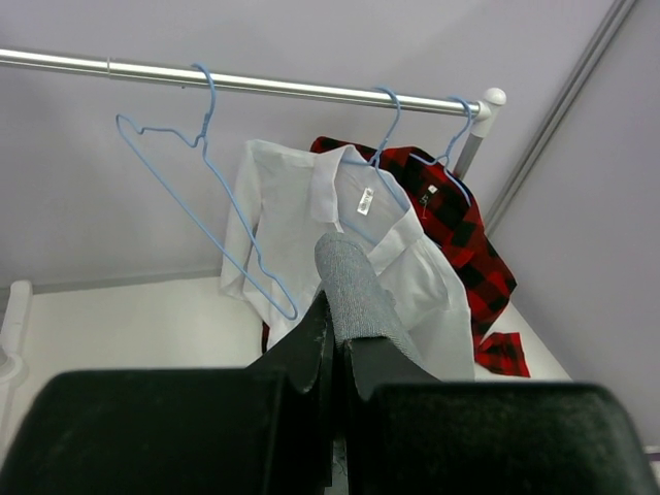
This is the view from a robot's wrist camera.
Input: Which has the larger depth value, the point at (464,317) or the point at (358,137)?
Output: the point at (358,137)
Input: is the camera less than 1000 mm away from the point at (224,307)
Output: yes
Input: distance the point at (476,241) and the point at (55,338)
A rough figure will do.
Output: approx. 736 mm
